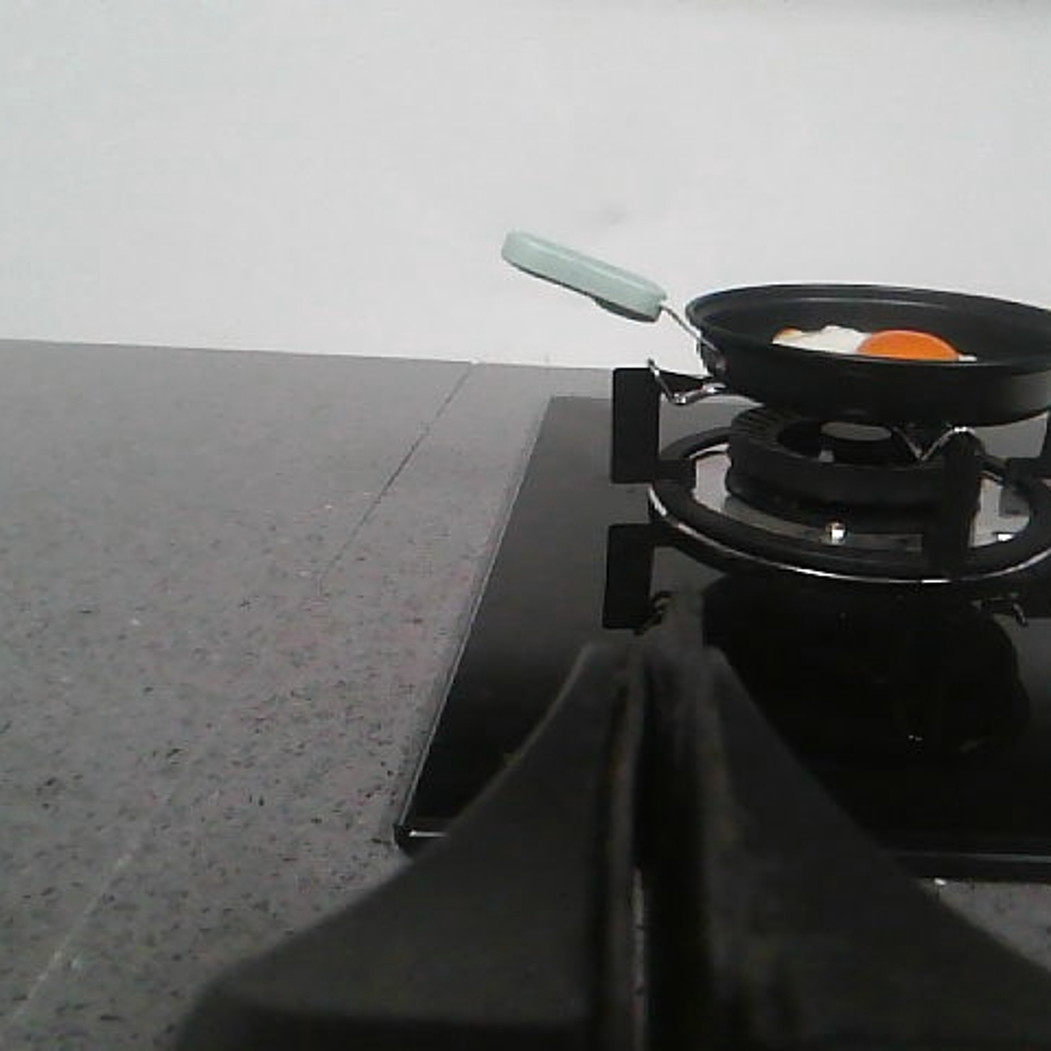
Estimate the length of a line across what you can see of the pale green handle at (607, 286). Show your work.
Physical size ≈ 6.7 cm
Opposite edges: (504, 246), (669, 311)
Size in the image = √((669 − 504)² + (311 − 246)²) = 177 px
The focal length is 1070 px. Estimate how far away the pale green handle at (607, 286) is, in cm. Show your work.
Distance = focal length × physical size / size in the image = 1070 × 6.7 / 177 = 40.5 cm
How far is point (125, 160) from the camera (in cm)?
68.6
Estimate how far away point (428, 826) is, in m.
0.257
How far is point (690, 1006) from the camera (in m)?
0.076
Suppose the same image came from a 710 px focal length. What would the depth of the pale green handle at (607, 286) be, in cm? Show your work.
Distance = focal length × physical size / size in the image = 710 × 6.7 / 177 = 26.9 cm
